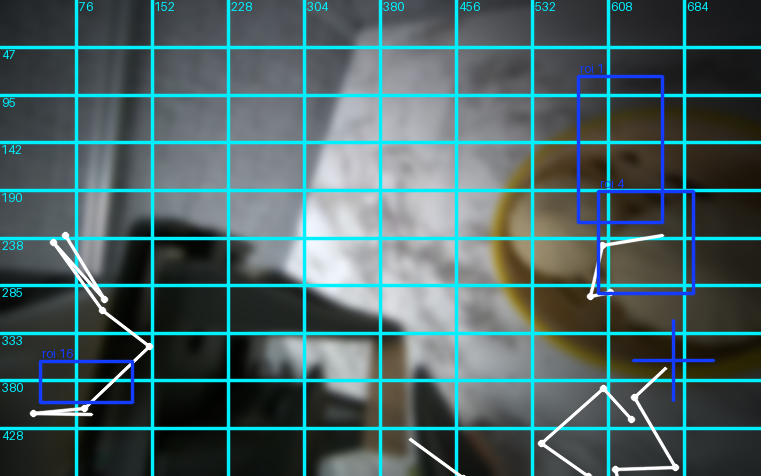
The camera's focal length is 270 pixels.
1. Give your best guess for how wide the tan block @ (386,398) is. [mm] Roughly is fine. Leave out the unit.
14
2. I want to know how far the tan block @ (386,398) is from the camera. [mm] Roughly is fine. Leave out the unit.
89
